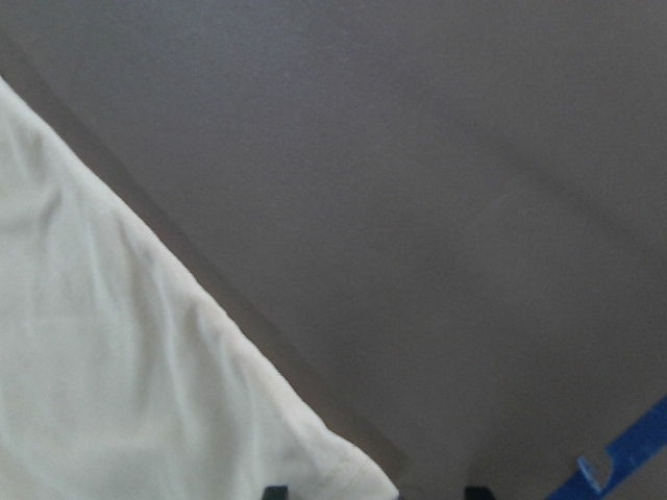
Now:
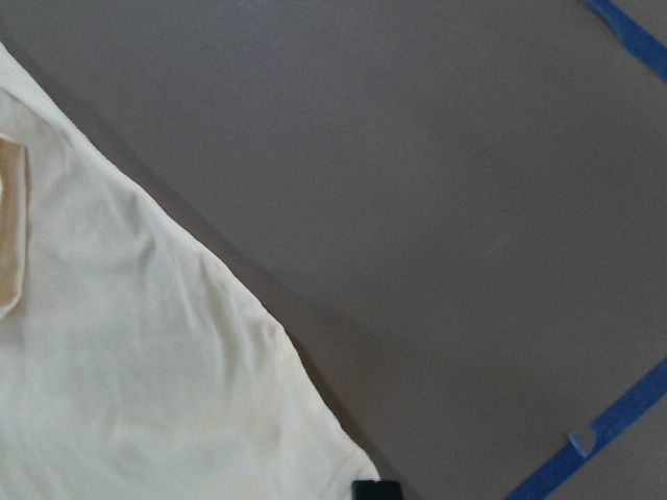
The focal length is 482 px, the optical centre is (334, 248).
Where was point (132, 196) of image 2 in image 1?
[37, 137]
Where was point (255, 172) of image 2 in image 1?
[194, 112]
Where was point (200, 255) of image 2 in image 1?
[117, 213]
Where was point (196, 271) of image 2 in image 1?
[112, 234]
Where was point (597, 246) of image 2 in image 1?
[620, 216]
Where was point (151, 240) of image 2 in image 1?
[57, 192]
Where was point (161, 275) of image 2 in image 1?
[66, 237]
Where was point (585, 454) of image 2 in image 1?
[599, 488]
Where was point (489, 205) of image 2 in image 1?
[484, 161]
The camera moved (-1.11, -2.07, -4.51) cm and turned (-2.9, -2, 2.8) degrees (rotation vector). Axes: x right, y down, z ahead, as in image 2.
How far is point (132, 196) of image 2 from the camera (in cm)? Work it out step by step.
Match in image 1: (37, 137)
Lens distortion: small
Without the rotation = (37, 137) rotated by (2.9, 2, -2.8) degrees = (51, 128)
Disparity in x = 51 - 132 = -81 px
Pixels from centre = 51 - 334 = -283 px
Depth = (focal length * move right - pixels from centre * move ahead) / disparity = (482 * (-1.11) - (-283) * (-4.51)) / (-81) = (-535.02 - 1276.33) / (-81) = -1811.35 / (-81) = 22.4 cm
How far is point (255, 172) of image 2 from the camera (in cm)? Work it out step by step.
Match in image 1: (194, 112)
Lens distortion: small
Without the rotation = (194, 112) rotated by (2.9, 2, -2.8) degrees = (203, 93)
Disparity in y = 93 - 172 = -79 px
Pixels from centre = 93 - 248 = -155 px
Depth = (focal length * move down - pixels from centre * move ahead) / disparity = (482 * (-2.07) - (-155) * (-4.51)) / (-79) = (-997.74 - 699.05) / (-79) = -1696.79 / (-79) = 21.5 cm
